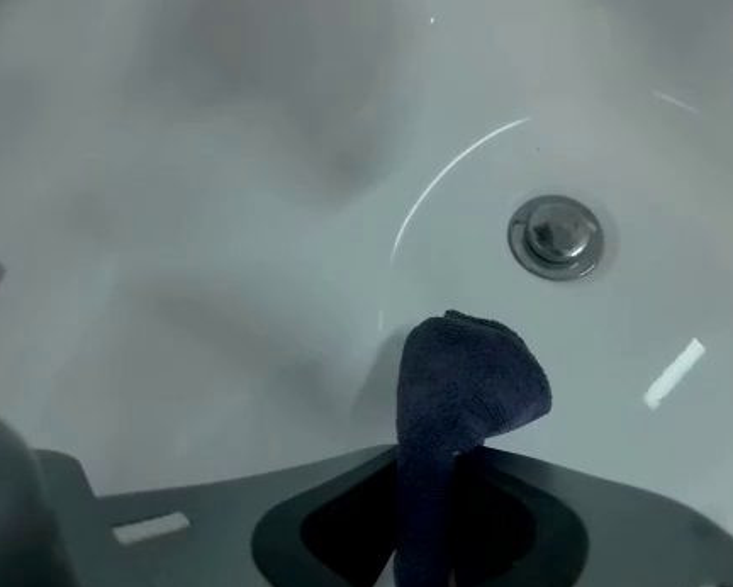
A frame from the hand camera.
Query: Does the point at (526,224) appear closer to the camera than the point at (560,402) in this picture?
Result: No.
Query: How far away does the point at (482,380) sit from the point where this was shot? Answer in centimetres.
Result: 9
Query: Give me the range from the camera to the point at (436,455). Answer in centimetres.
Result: 8
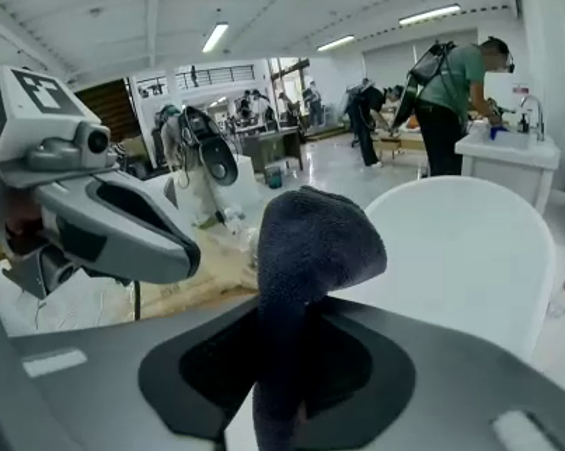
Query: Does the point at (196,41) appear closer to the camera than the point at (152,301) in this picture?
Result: No.
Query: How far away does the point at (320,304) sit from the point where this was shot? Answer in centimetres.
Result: 9
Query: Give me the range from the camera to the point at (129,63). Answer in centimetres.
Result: 255
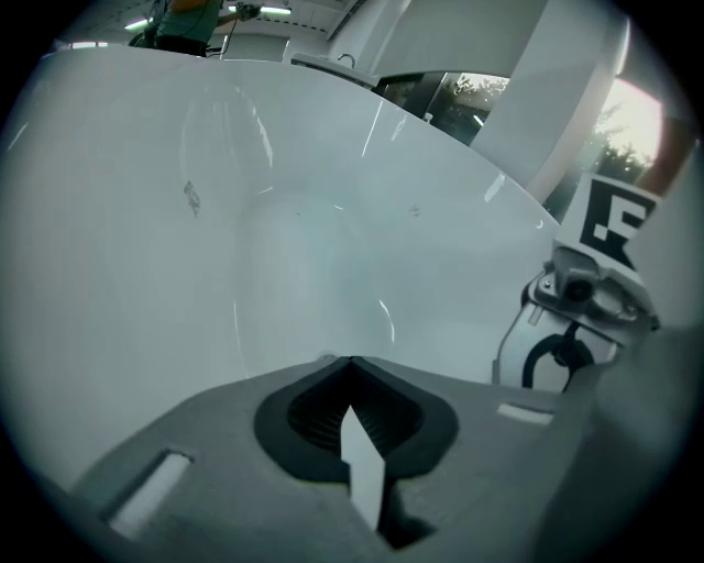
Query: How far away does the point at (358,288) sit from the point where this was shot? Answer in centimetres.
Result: 44
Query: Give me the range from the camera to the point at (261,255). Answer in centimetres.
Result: 42
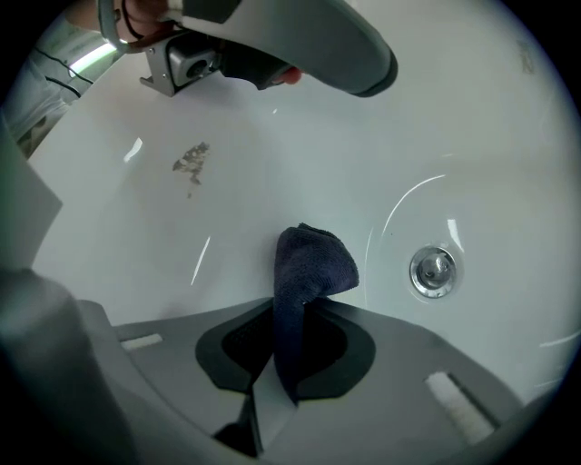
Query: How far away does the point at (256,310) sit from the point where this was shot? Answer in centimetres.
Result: 8
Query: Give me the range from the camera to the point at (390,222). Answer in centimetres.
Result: 16
